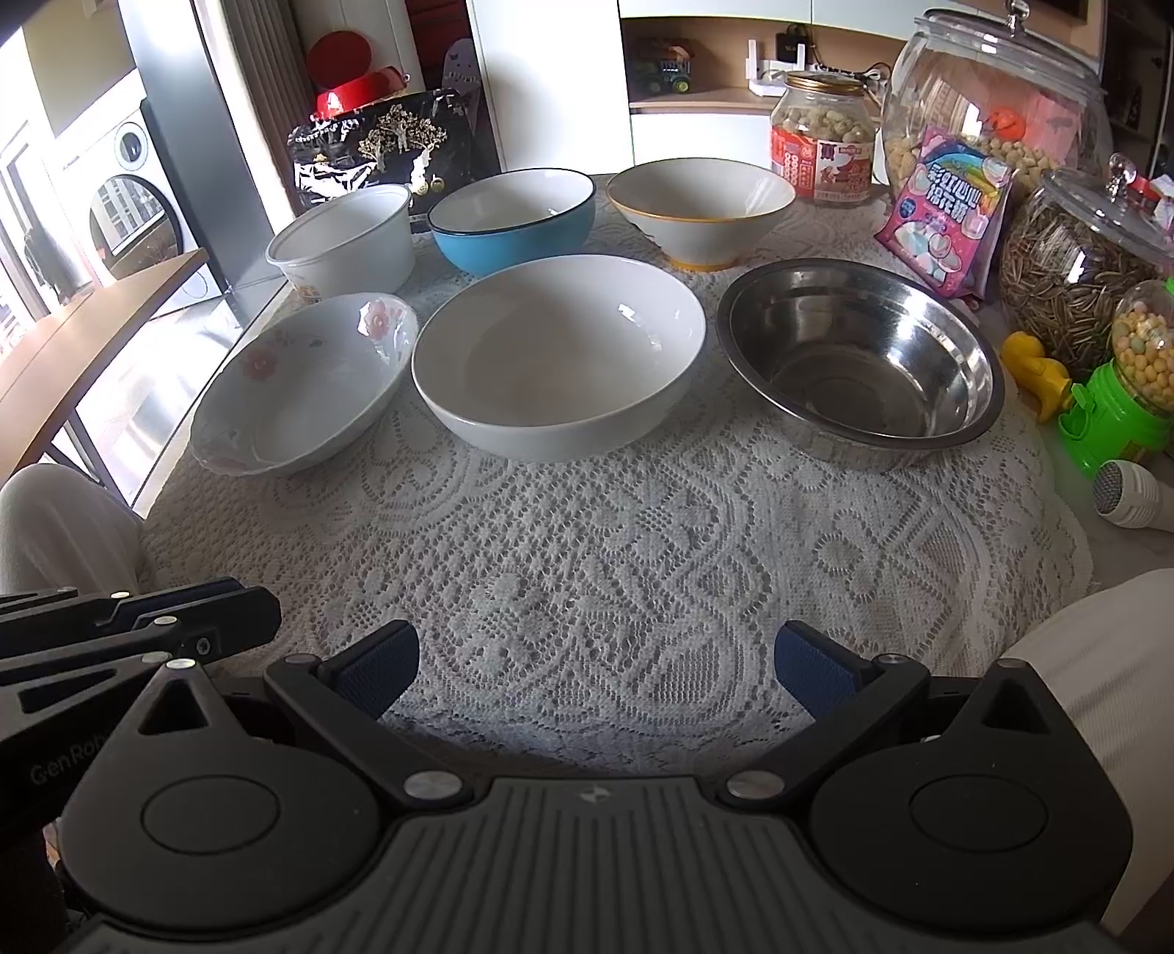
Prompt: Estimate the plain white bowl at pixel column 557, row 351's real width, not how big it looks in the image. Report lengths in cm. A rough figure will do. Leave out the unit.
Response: 16

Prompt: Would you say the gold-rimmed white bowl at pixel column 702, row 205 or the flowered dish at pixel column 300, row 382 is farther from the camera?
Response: gold-rimmed white bowl

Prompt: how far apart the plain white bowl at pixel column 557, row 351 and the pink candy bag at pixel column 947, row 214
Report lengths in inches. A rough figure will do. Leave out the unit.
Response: 14

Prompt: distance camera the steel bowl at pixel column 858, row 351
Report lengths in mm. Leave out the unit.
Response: 334

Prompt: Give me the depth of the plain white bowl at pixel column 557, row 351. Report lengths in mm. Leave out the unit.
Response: 360

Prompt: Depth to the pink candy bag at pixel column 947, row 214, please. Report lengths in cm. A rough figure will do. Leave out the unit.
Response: 35

